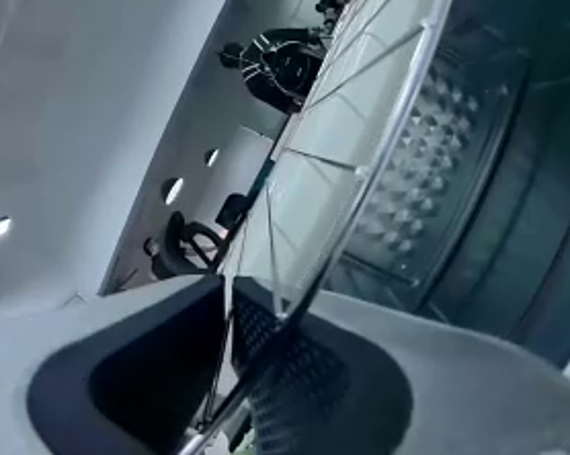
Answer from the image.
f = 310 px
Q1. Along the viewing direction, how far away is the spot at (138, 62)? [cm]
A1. Approximately 281.1cm

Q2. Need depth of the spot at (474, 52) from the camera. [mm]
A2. Approximately 323mm

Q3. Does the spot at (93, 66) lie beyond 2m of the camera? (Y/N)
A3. Y

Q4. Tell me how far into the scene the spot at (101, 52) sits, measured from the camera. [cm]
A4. Approximately 269.5cm

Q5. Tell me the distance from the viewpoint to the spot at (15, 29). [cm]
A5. Approximately 182.8cm

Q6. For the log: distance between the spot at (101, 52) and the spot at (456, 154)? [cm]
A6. Approximately 372.5cm

